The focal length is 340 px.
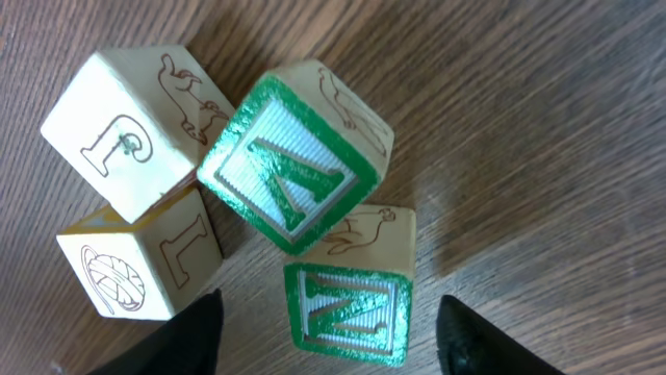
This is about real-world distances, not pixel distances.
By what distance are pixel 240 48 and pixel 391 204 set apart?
0.195ft

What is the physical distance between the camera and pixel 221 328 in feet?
0.315

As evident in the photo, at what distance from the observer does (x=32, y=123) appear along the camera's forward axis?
11.7 cm

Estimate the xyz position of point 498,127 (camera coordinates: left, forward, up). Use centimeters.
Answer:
(-4.1, 8.2, 1.5)

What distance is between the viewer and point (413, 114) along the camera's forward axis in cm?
8.6

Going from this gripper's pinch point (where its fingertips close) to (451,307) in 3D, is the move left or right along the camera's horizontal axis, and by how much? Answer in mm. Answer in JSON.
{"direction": "right", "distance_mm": 31}

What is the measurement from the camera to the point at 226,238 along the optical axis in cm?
11.7

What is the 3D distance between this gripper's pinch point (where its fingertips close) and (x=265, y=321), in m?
0.047

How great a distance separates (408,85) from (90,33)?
9.3 centimetres

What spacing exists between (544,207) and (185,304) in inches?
4.12

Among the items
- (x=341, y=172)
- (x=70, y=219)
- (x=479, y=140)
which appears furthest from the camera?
(x=70, y=219)

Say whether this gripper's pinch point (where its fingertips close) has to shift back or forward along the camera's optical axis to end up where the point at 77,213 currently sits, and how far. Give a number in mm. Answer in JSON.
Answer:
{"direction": "forward", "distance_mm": 36}

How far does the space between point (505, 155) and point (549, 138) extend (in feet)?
0.034

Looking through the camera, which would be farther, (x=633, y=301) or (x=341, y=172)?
(x=633, y=301)

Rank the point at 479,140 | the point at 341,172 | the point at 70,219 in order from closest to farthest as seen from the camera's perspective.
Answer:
the point at 341,172 → the point at 479,140 → the point at 70,219

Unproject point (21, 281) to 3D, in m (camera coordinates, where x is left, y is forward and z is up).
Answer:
(0.148, 0.160, -0.045)

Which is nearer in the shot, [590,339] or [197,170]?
[197,170]

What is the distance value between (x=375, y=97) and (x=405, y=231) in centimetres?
3.5

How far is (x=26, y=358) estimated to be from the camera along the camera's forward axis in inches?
7.56

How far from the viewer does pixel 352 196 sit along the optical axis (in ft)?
0.215

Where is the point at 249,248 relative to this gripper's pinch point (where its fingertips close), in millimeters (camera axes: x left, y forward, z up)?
(28, 22, 14)

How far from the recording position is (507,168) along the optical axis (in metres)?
0.086

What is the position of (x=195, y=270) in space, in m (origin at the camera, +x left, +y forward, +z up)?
(0.042, 0.105, -0.026)

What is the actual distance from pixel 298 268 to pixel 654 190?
87 millimetres

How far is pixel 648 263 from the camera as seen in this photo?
8.7 cm

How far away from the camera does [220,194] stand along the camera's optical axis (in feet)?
0.240

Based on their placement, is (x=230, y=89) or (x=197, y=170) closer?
(x=197, y=170)
